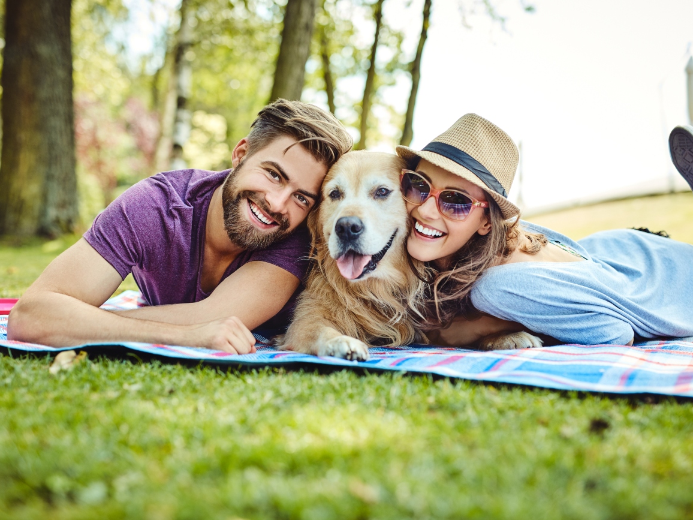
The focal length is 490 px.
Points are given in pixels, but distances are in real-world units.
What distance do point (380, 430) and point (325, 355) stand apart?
1.01m

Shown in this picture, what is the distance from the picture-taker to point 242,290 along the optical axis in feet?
9.36

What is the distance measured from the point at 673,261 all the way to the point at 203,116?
23.6m

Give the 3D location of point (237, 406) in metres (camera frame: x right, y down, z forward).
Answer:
(-0.39, 0.52, 1.74)

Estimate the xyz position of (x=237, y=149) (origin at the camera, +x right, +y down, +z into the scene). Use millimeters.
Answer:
(-740, -750, 3330)

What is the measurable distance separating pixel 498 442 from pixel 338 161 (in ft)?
7.03

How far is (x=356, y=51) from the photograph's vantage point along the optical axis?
39.3 feet

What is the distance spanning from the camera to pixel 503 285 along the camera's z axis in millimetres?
2713

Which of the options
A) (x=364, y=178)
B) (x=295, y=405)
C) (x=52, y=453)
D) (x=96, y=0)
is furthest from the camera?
(x=96, y=0)

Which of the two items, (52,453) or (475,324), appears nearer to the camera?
(52,453)

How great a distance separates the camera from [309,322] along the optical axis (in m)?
2.90

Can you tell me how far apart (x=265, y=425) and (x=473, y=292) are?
1.68m

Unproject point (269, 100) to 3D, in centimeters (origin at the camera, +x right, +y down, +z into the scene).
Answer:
(-113, -235, 726)

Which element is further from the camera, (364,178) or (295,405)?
(364,178)

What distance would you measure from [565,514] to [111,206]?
2716 mm

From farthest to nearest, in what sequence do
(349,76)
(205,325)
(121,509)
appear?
(349,76)
(205,325)
(121,509)

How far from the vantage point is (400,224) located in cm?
303

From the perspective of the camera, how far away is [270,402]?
5.93 feet

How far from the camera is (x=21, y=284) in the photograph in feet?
17.7

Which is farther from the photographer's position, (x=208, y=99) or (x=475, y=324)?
(x=208, y=99)

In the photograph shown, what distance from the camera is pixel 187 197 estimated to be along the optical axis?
320cm

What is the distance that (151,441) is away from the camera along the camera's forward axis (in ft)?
4.67

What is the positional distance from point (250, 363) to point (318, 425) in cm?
79
